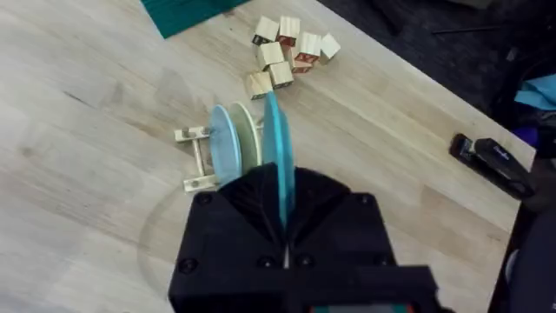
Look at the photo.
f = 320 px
**Can you tell how far the cream-yellow plate at (250, 137) is from the camera? Answer in a sentence.**
I'd estimate 360 mm.

**Determine whether the spot at pixel (36, 145) is positioned at a distance of less than 700 mm from the camera.**
yes

**camera to the spot at pixel (70, 123) distance pls
Tell me briefly.**
Estimated at 399 mm.

**depth check: the spot at pixel (347, 80) vs the spot at pixel (446, 25), which is farther
Answer in a sentence.**
The spot at pixel (446, 25), it's more distant.

**How far off is the spot at pixel (82, 57) from whoever took this picture? Tell me briefly.**
Roughly 410 mm.

